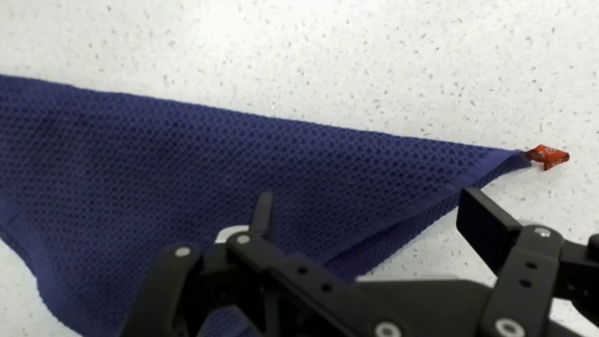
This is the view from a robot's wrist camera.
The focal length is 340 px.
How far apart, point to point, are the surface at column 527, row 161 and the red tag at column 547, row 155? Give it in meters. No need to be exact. roughly 0.01 m
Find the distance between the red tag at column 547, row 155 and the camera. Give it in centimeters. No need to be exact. roughly 20 cm
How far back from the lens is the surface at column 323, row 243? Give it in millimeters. roughly 231 mm
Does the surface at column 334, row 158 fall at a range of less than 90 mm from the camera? no
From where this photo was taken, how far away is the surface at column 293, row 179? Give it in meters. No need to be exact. roughly 0.21 m
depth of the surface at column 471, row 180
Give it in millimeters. roughly 196 mm
